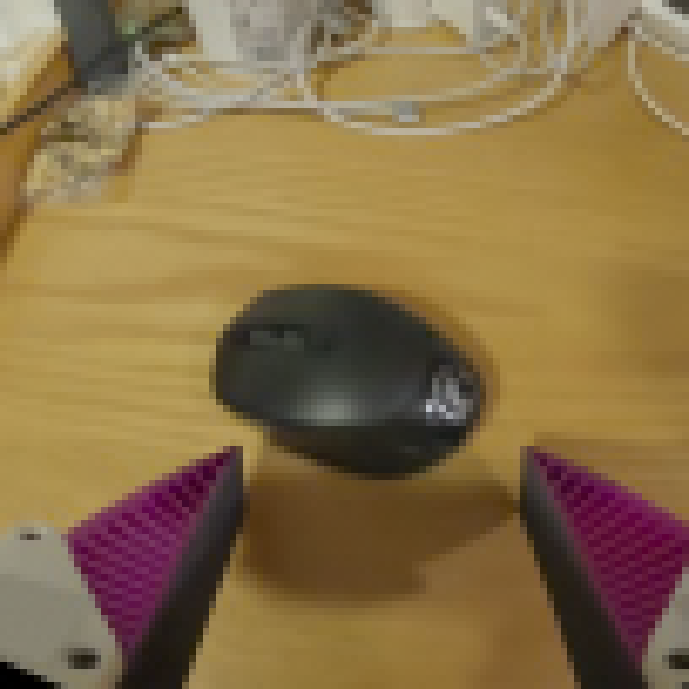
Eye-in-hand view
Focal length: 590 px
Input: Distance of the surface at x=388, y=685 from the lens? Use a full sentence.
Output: Looking through the camera, the surface at x=388, y=685 is about 0.180 meters away.
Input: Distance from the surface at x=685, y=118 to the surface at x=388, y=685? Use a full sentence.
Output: As the crow flies, the surface at x=388, y=685 to the surface at x=685, y=118 is 0.334 meters.
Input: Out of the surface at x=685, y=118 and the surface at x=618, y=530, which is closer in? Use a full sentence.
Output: Depth-wise, of the surface at x=685, y=118 and the surface at x=618, y=530, the nearer is the surface at x=618, y=530.
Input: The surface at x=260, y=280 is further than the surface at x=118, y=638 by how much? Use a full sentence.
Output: How much farther the surface at x=260, y=280 is than the surface at x=118, y=638 from the camera: 0.178 meters.
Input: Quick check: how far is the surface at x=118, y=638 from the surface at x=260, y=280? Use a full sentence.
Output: The straight-line distance between the surface at x=118, y=638 and the surface at x=260, y=280 is 0.194 meters.
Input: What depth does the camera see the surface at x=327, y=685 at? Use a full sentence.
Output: From the look of it, the surface at x=327, y=685 is 0.181 meters from the camera.
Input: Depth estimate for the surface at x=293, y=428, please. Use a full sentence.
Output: The distance between the lens and the surface at x=293, y=428 is 0.204 meters.
